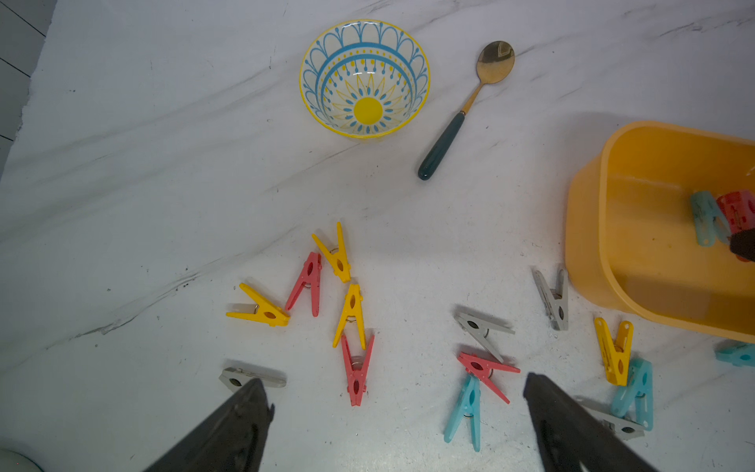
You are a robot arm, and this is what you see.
Could you work out how far sideways the hand needs to shift to line up with the red clothespin near <481, 367>?
Options: right by 9 centimetres | left by 9 centimetres
right by 9 centimetres
Horizontally speaking, is the patterned bowl near <365, 72> right of the tool tip?
Options: Yes | No
No
How should the TCP move vertically in its camera image, up or down, to point straight at the dark green handle near <444, 141>?
Options: down | up
up
lateral/vertical alignment correction for the gold spoon near <496, 56>
Options: right by 12 centimetres / down by 12 centimetres | left by 12 centimetres / down by 12 centimetres | right by 12 centimetres / up by 12 centimetres | left by 12 centimetres / up by 12 centimetres
right by 12 centimetres / up by 12 centimetres
Compared with the jaws, is the dark green handle near <444, 141> on the left or the right?
Options: right | left
right
Ignoring left-right and up-down, how far ahead of the fingers along the gripper's pointing direction is the patterned bowl near <365, 72>?
Options: 27 centimetres | 59 centimetres
27 centimetres
